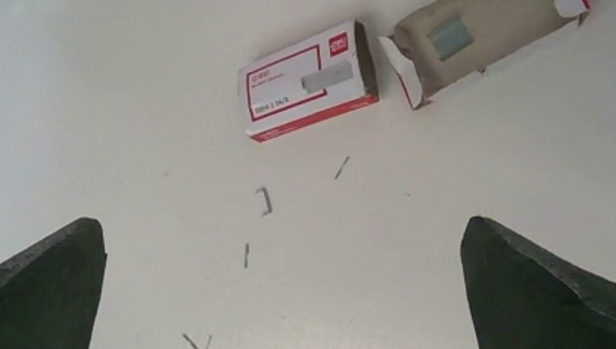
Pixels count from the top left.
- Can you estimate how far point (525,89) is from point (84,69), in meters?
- 0.276 meters
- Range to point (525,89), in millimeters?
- 257 millimeters
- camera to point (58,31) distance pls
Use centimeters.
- 42.1 centimeters
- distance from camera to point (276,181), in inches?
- 12.5 inches
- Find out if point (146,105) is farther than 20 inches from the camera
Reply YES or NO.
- NO
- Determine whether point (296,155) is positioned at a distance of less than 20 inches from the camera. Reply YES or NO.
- YES
